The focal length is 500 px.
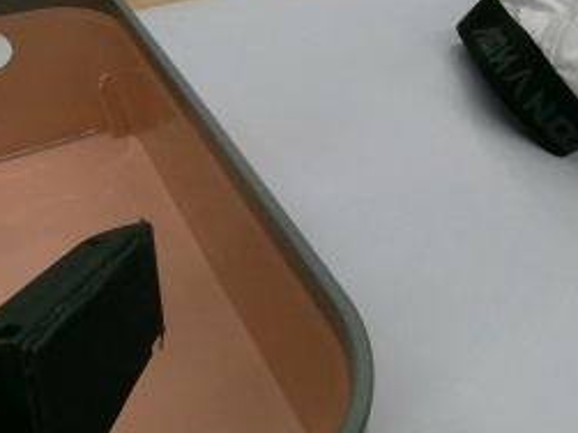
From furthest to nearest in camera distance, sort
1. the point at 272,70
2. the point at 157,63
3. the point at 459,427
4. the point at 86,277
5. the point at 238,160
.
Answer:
1. the point at 272,70
2. the point at 157,63
3. the point at 459,427
4. the point at 238,160
5. the point at 86,277

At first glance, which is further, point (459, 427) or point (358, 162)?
point (358, 162)

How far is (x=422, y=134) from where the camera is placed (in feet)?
1.03

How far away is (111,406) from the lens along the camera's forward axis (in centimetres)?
7.9

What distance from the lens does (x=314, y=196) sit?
27.9 centimetres

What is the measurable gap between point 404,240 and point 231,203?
11.0 cm

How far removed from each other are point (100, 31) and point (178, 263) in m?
0.13

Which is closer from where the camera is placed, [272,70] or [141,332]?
[141,332]

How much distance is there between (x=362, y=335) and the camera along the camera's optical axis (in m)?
0.12

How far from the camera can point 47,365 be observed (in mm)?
64

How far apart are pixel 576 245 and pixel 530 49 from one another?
0.12 m

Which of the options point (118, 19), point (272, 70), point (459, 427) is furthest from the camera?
point (272, 70)

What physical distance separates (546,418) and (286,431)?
10.4 centimetres

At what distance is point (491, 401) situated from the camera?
0.20m

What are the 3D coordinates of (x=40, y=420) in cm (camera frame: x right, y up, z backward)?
(-3.0, -2.5, -6.3)

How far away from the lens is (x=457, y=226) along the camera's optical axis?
0.857 ft

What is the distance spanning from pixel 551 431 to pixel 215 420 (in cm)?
13.2

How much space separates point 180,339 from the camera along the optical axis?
0.726 ft

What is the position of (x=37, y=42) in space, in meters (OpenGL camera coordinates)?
(-0.129, 0.090, -0.267)

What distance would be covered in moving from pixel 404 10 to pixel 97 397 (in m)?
0.43

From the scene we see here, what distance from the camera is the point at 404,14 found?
420 mm

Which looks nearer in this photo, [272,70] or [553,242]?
[553,242]

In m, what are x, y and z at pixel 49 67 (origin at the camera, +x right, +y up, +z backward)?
(-0.127, 0.080, -0.276)
